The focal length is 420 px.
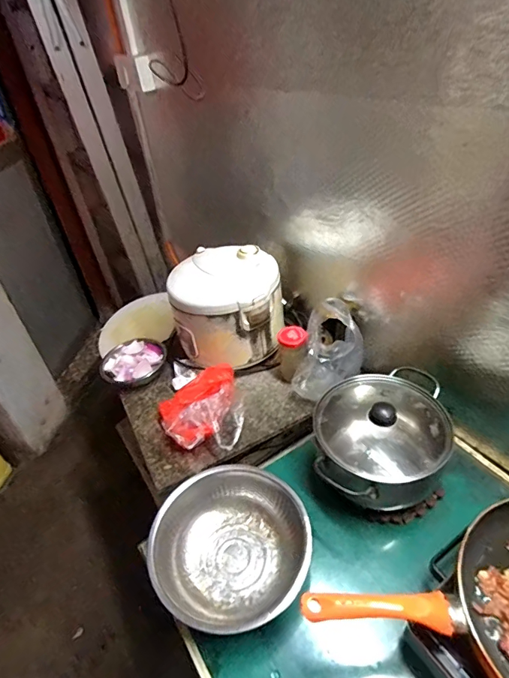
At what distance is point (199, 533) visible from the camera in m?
0.69

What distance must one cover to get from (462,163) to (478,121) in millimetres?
56

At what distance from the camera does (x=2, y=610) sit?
1504 millimetres

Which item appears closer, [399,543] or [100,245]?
[399,543]

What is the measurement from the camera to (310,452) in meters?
0.80

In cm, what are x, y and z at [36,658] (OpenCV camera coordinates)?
(-73.8, 108.3, 141.3)

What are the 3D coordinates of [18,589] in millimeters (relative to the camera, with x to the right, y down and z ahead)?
(-879, 932, 1555)

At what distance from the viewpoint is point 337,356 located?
84.4 cm

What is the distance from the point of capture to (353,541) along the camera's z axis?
0.68m

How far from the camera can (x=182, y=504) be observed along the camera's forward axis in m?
0.67

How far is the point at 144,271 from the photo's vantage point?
199.5 cm

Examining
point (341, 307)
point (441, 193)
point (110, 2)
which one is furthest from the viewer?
point (110, 2)

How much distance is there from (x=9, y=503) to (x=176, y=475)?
139.3 centimetres

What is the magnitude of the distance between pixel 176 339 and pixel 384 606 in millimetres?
797

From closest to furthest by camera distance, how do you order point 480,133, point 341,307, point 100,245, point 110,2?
1. point 480,133
2. point 341,307
3. point 110,2
4. point 100,245

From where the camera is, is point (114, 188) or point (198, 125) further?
point (114, 188)

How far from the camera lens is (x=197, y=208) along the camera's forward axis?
5.496 feet

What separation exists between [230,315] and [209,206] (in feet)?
2.98

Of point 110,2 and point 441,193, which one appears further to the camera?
point 110,2

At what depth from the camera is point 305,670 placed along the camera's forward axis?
559mm

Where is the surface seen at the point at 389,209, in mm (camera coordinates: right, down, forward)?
(239, -230, 741)

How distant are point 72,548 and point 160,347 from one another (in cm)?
114.4

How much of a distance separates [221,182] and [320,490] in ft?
3.83
